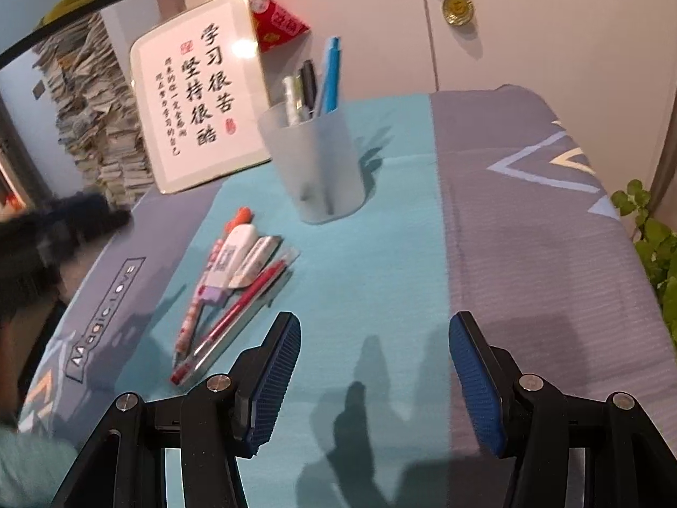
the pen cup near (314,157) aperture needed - 0.065 meters
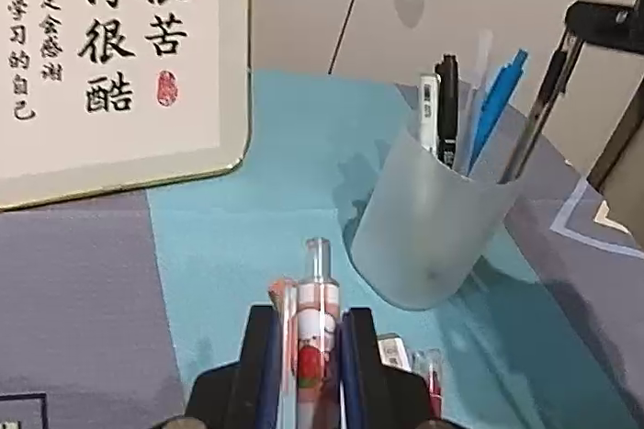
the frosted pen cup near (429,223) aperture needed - 0.069 meters
